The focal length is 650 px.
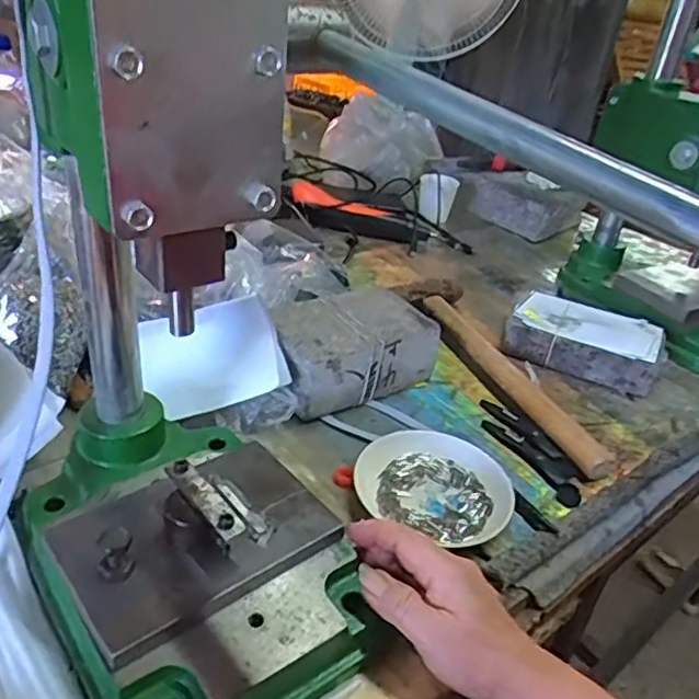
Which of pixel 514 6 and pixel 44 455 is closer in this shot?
pixel 44 455

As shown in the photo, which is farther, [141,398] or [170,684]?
[141,398]

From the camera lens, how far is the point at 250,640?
348 millimetres

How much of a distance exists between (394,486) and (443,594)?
5.76 inches

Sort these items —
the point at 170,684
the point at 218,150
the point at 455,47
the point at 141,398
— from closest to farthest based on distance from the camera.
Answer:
the point at 218,150
the point at 170,684
the point at 141,398
the point at 455,47

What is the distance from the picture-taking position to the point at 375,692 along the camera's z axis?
368 mm

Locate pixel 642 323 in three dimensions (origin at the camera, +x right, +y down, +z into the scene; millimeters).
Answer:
(301, -26, 670)

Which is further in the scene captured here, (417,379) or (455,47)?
(455,47)

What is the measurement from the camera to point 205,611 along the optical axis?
1.168ft

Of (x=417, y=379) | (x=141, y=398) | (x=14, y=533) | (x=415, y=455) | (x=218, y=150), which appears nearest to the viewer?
(x=218, y=150)

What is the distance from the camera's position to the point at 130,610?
34.5 cm

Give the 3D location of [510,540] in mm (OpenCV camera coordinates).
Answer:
(115, 137, 467)

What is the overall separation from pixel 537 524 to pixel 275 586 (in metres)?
0.21

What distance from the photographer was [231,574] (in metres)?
0.37

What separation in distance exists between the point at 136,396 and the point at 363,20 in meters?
1.07

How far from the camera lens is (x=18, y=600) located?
38.6 cm

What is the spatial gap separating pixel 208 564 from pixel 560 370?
0.43 metres

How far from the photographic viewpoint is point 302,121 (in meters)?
1.44

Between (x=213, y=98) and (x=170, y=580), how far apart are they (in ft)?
0.83

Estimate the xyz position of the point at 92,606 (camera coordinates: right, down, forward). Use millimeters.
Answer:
(-136, 136, 345)

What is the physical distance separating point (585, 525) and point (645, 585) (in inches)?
27.92

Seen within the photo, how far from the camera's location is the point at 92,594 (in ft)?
1.14

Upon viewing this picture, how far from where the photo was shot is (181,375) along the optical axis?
524 millimetres
